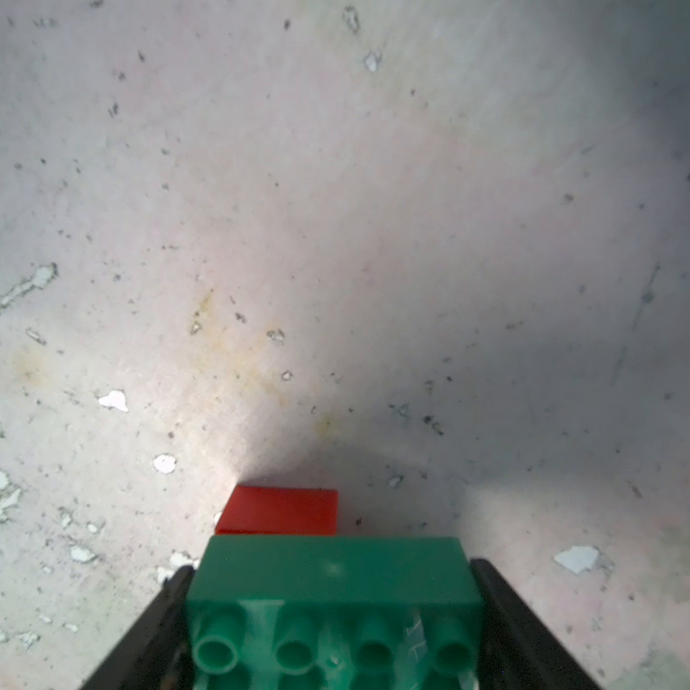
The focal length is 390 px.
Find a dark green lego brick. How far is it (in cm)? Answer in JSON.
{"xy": [309, 612], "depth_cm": 7.8}
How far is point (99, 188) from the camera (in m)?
0.103
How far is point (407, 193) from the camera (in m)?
0.097
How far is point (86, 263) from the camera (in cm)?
10.8
